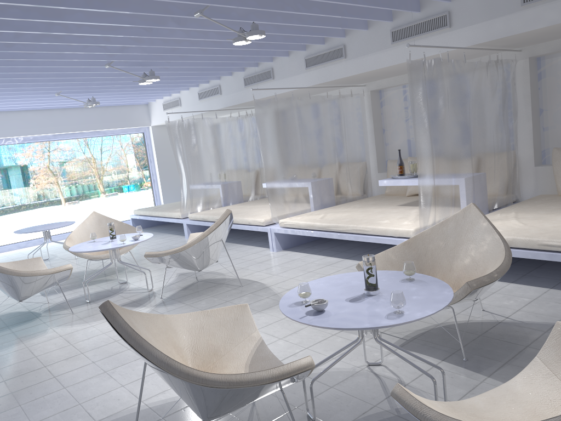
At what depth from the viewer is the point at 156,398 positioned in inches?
106

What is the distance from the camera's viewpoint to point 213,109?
831 cm

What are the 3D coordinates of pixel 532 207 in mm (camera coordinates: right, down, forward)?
(2395, -29, 4623)

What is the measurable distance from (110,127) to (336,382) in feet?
27.5

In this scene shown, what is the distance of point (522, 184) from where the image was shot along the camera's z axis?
217 inches

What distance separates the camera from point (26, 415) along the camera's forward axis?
2686 mm

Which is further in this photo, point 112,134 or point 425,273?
point 112,134

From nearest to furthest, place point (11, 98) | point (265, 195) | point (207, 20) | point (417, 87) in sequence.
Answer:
point (417, 87) < point (207, 20) < point (11, 98) < point (265, 195)

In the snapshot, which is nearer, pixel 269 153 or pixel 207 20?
pixel 207 20

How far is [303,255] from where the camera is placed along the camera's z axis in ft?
18.4

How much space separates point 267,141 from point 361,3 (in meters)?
1.99

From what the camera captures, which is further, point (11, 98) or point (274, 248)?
point (11, 98)

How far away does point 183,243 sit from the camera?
737 cm

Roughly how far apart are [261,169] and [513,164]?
4374 mm

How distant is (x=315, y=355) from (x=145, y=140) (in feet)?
27.3

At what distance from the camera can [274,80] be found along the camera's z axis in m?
6.96

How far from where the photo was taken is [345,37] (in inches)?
229

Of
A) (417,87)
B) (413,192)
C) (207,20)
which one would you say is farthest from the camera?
(413,192)

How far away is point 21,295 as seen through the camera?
14.0 feet

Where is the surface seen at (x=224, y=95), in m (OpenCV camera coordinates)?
(-0.91, -1.89, 7.96)

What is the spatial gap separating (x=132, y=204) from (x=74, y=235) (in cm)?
616

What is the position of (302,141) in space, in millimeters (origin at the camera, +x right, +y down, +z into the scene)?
(285, -885, 6251)

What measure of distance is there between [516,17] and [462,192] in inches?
63.5
